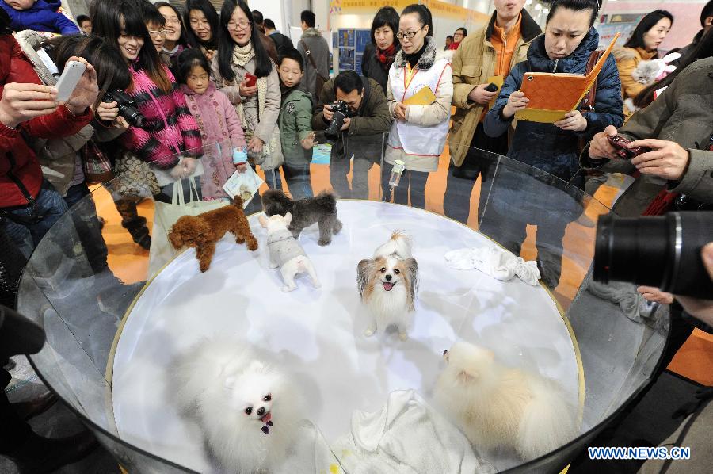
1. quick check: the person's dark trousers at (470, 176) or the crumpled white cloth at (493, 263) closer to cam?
Pretty sure it's the crumpled white cloth.
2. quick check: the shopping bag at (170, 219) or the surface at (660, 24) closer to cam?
Pretty sure it's the shopping bag at (170, 219).
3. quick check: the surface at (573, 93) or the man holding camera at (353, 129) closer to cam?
Pretty sure it's the surface at (573, 93).
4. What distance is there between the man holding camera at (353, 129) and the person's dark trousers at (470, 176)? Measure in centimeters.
My estimate is 75.1 centimeters.
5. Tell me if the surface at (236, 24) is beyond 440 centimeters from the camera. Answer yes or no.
No.
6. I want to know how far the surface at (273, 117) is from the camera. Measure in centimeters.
247.2 centimeters.
